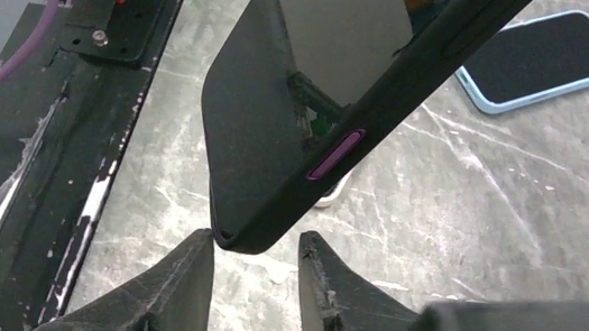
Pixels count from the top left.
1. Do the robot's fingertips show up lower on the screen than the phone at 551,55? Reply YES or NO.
YES.
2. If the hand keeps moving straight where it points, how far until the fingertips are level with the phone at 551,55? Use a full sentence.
The along-axis distance from the fingertips to the phone at 551,55 works out to 272 millimeters.
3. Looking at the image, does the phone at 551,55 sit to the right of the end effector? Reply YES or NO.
YES
